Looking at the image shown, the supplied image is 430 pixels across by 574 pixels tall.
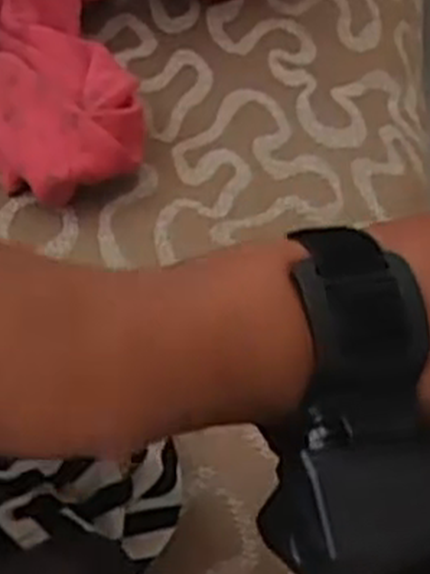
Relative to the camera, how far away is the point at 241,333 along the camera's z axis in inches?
11.02

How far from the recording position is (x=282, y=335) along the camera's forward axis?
0.283 meters

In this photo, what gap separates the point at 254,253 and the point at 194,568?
12.7 cm

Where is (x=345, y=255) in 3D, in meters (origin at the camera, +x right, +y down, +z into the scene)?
(0.039, -0.009, 0.299)

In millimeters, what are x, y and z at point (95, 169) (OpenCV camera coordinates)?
(-53, -52, 443)

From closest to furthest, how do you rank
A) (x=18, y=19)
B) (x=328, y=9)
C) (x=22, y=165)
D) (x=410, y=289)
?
1. (x=410, y=289)
2. (x=22, y=165)
3. (x=18, y=19)
4. (x=328, y=9)

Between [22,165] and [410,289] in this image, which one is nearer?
[410,289]

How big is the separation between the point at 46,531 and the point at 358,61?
0.382 metres

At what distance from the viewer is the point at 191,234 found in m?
0.454

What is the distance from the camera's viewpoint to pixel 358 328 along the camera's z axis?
0.286 m

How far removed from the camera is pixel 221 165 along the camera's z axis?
1.632 ft

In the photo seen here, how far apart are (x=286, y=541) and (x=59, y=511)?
6.7cm

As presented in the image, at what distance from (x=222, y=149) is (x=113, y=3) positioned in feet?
0.425

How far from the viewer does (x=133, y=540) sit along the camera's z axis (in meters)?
0.343

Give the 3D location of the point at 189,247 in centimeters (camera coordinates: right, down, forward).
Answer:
(-1.1, -1.8, 44.9)

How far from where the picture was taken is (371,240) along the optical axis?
306 millimetres

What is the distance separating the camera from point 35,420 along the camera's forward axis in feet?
0.837

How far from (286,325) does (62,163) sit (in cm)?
18.7

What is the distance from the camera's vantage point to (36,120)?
0.449 metres

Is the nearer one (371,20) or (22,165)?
(22,165)

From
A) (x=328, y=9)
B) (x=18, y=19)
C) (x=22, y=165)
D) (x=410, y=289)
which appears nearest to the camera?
(x=410, y=289)

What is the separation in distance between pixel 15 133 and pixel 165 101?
0.375 feet

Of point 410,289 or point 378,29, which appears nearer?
point 410,289
